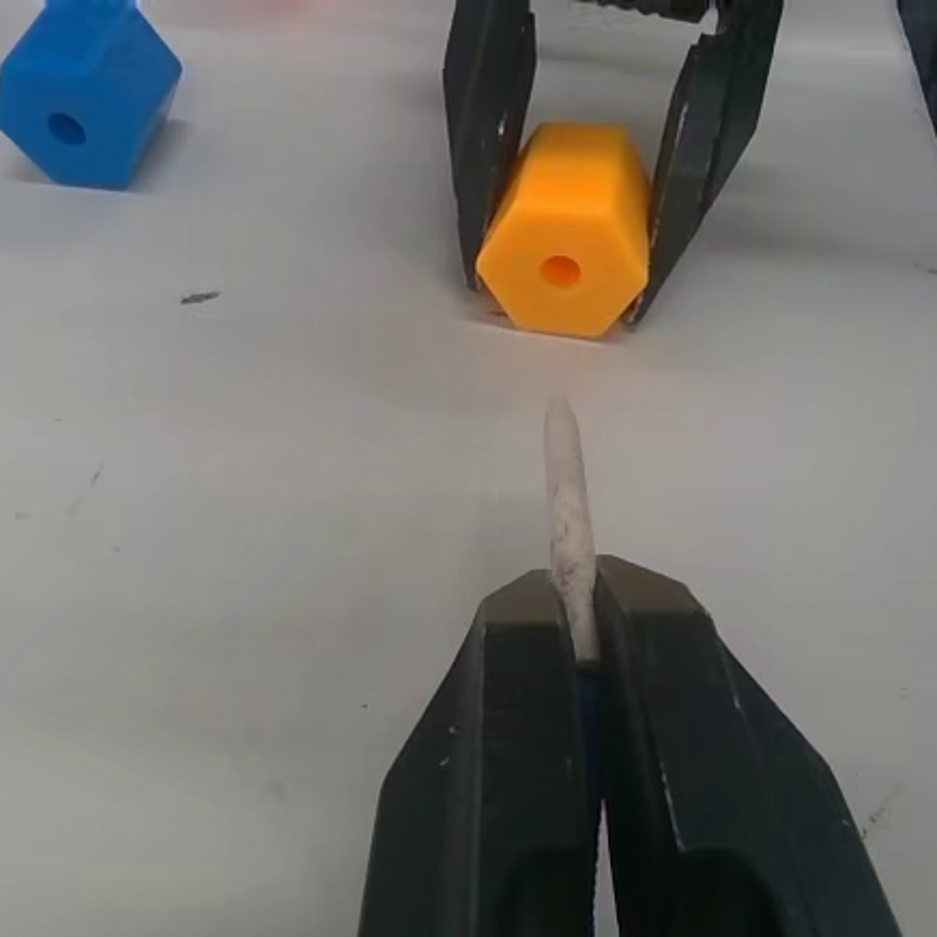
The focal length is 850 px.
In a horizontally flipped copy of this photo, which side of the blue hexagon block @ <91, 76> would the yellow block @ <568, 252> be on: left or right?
Left

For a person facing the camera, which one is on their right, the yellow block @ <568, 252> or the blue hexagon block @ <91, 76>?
The blue hexagon block

